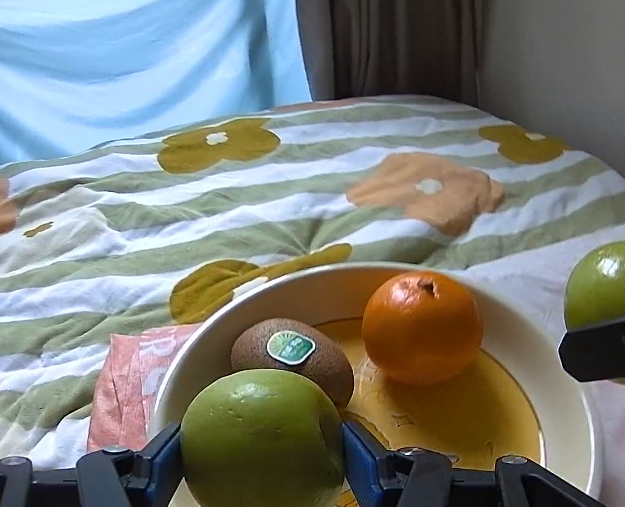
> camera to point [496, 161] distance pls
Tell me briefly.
I'd estimate 36.9 inches.
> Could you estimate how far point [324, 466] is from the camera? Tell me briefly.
That's 4.5 inches.
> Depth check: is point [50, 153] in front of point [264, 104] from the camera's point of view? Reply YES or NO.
YES
